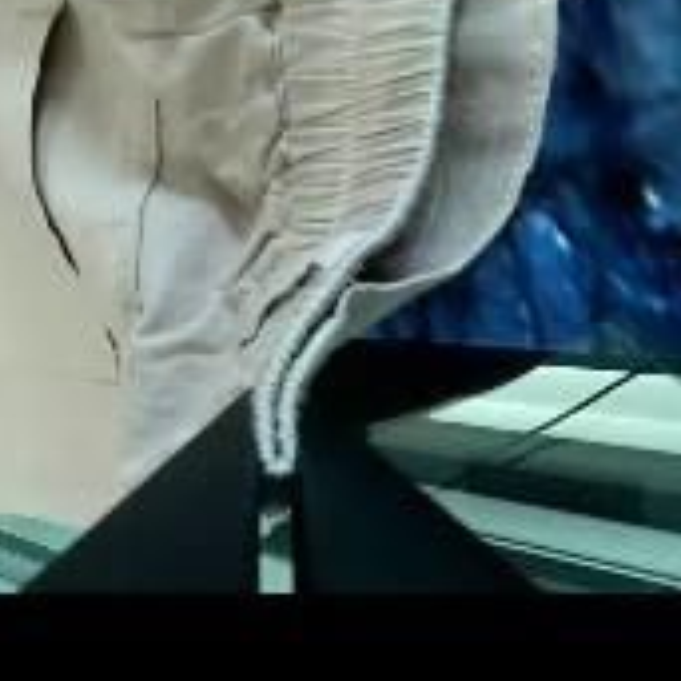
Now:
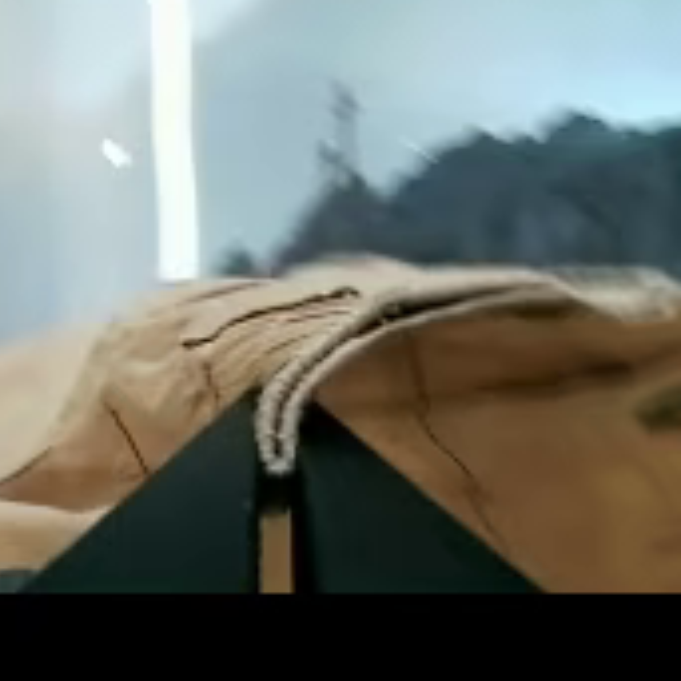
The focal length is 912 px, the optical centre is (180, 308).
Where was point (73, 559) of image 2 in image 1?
on the gripper
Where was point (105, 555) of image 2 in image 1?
on the gripper
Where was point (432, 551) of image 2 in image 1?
on the gripper
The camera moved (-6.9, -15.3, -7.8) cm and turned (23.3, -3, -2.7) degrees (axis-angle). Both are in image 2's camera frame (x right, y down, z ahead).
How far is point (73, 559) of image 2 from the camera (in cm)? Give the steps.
Match in image 1: it moves with the camera, so can't triangulate
Estimated depth ≈ 10.2 cm
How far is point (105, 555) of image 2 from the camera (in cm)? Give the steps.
Match in image 1: it moves with the camera, so can't triangulate
Estimated depth ≈ 10.3 cm
